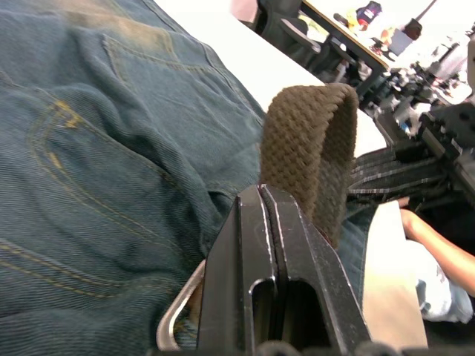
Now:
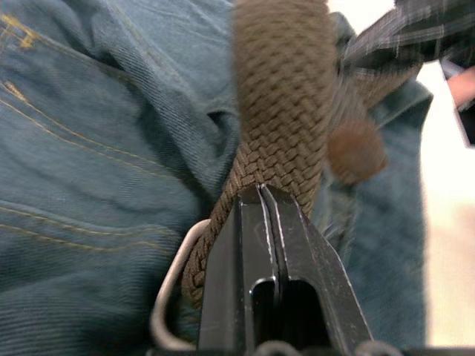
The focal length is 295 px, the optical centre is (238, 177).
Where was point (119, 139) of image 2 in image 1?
[127, 210]
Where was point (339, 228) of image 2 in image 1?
hidden
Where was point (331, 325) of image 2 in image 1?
on the gripper
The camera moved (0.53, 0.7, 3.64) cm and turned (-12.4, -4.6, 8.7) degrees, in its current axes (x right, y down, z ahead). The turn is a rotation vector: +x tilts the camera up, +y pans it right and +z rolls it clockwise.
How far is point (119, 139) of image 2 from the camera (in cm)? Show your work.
Same point in image 1: (127, 210)
Lens distortion: small
Corrected for the turn = (127, 210) rotated by (12.4, 4.6, -8.7) degrees = (155, 160)
Parallax in x = 155 - 119 = 36 px
Pixels from centre = 155 - 238 = -83 px
Depth = (focal length · move right - pixels from centre · move ahead) / parallax = (295 · 0.53 - (-83) · 3.64) / 36 = (156.35 - (-302.12)) / 36 = 458.47 / 36 = 12.7 cm
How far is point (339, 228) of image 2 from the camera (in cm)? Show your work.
Same point in image 1: hidden, so can't triangulate
Depth by eye ≈ 14.0 cm
